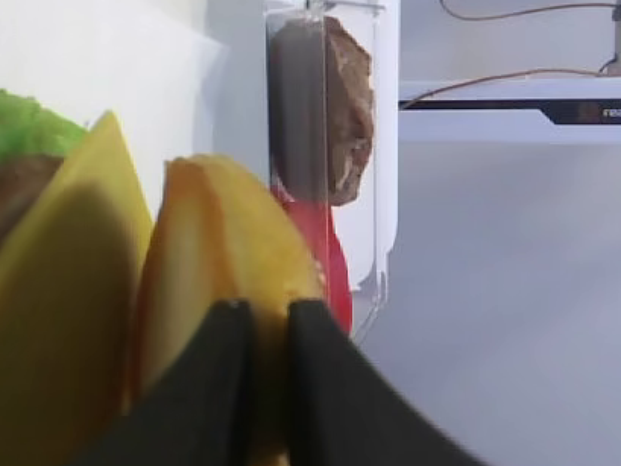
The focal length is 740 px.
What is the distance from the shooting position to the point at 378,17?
0.439 metres

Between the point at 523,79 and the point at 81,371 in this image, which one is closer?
the point at 81,371

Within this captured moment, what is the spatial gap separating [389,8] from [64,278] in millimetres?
598

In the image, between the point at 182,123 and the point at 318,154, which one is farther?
the point at 318,154

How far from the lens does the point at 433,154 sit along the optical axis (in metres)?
1.910

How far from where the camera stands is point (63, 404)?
0.450 ft

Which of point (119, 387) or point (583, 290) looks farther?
point (583, 290)

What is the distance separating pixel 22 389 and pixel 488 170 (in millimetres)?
1821

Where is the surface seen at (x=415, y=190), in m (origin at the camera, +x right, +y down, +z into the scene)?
(0.268, -0.110, 1.934)

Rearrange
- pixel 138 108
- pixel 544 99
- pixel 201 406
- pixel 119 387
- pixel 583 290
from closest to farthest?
pixel 201 406, pixel 119 387, pixel 138 108, pixel 544 99, pixel 583 290

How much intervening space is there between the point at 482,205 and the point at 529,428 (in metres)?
0.575

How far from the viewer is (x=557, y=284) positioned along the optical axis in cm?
186.4

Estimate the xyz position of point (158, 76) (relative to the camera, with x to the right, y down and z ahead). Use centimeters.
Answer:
(-5.9, -6.0, 28.3)

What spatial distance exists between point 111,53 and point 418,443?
8.22 inches

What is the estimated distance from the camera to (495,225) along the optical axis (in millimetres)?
1886

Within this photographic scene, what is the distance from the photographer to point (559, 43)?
142.9cm

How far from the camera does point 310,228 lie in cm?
35.1

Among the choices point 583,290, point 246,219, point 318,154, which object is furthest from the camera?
point 583,290

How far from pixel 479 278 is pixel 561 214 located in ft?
0.819

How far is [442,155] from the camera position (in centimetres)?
190.2

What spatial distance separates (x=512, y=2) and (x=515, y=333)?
846 millimetres

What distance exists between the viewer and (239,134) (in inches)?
13.17

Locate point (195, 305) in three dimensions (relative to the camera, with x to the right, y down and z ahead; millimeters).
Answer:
(-19, 12, 123)
